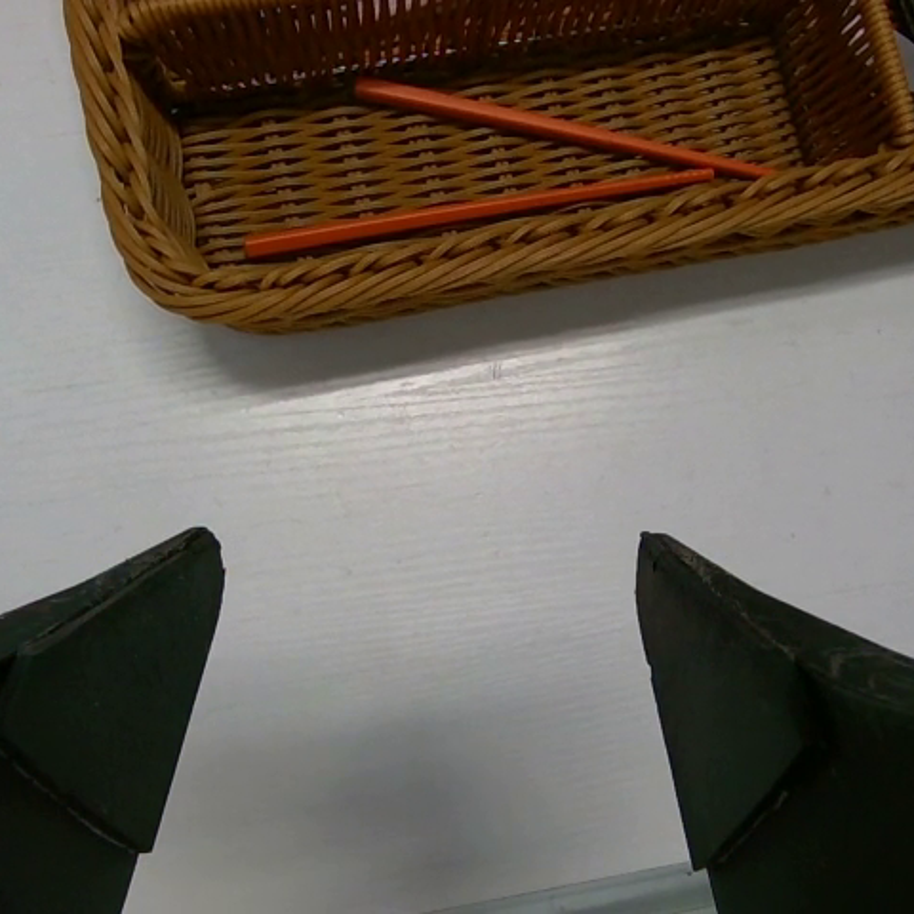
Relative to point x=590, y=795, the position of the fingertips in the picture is higher.
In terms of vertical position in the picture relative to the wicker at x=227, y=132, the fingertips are further down.
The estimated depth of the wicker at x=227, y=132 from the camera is 0.291 m.
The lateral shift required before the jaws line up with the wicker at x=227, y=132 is 0.084 m left.
